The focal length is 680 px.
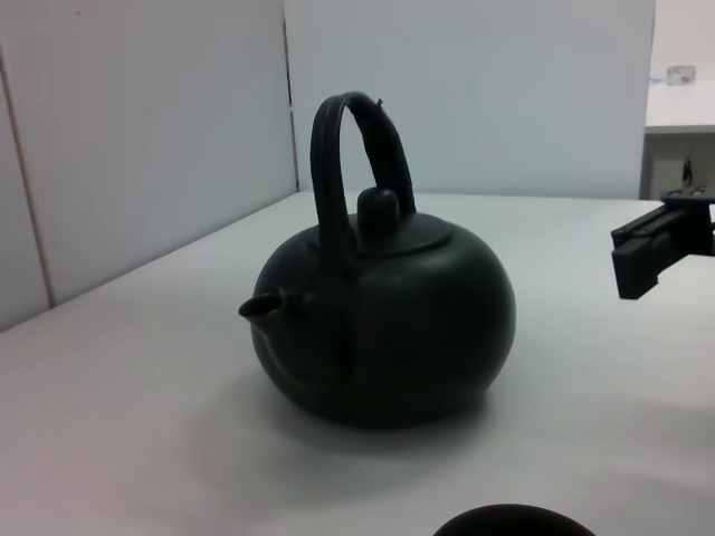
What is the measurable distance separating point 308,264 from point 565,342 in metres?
0.180

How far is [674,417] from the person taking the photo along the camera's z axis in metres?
0.326

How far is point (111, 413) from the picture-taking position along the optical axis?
1.186 feet

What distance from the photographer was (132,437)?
339 mm

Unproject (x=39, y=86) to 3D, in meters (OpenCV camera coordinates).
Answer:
(-0.221, -0.131, 0.489)

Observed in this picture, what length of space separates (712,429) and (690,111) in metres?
1.516

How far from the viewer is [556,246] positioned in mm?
578

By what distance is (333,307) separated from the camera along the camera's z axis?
29.2 centimetres

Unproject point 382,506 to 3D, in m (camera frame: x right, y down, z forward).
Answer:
(0.013, 0.096, 0.278)

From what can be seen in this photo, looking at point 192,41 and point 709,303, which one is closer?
point 709,303

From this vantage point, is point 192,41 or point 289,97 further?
point 289,97

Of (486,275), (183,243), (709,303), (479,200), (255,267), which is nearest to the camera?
(486,275)

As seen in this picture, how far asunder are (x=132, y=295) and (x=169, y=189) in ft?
0.439

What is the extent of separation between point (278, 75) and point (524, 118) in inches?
11.01

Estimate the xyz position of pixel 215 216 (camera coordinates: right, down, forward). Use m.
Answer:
(-0.137, -0.056, 0.693)

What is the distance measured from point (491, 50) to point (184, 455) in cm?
55.0

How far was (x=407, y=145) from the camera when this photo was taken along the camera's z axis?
2.571 feet

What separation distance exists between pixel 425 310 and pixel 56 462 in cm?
18.6

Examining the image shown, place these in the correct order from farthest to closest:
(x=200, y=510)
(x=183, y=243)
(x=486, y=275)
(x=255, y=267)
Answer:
1. (x=183, y=243)
2. (x=255, y=267)
3. (x=486, y=275)
4. (x=200, y=510)

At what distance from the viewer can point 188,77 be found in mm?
636

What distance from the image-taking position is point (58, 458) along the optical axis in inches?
12.80

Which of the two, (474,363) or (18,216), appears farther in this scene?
(18,216)

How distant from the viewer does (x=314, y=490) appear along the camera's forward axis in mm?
290
